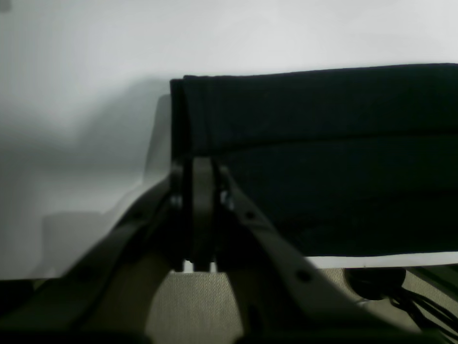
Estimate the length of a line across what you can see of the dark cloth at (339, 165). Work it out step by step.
Actual size ≈ 14.2 cm
Edge pixels: (335, 70), (344, 255)
Size in pixels = √((344 − 335)² + (255 − 70)²) = 185 px
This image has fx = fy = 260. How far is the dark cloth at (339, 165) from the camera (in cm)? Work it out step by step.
Distance from the camera = focal length × actual size ÷ size in pixels = 260 × 14.2 ÷ 185 = 20.0 cm
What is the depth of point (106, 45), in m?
0.20
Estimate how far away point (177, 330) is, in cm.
100.2
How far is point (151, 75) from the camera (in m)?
0.21
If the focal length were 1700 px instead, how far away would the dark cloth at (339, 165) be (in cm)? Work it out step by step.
Distance from the camera = focal length × actual size ÷ size in pixels = 1700 × 14.2 ÷ 185 = 130.5 cm
